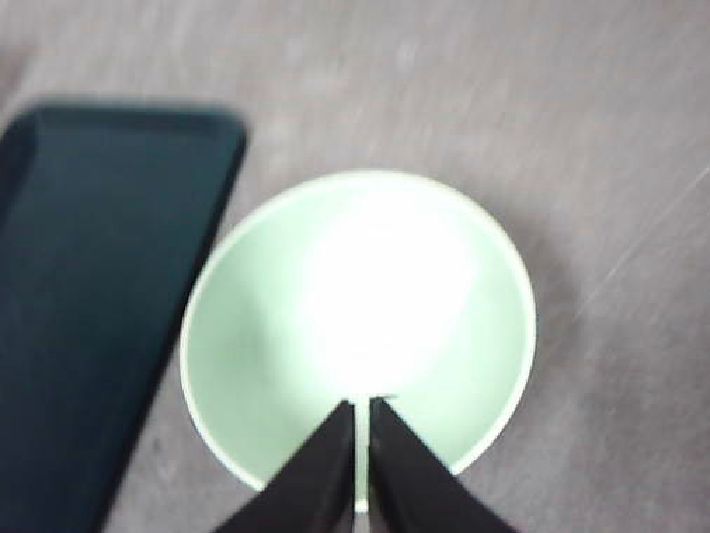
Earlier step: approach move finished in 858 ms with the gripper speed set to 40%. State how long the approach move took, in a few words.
858 ms

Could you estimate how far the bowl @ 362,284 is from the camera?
0.308 meters.

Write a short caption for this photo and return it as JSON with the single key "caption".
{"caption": "Gripper over the near rim of a pale green bowl"}

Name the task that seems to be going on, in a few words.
Possibly grasping the bowl's rim

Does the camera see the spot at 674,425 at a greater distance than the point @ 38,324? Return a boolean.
False

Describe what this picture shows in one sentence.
A pale green round bowl sits on a grey surface beside a dark, flat, rounded-corner object, with dark gripper fingers at the bottom edge.

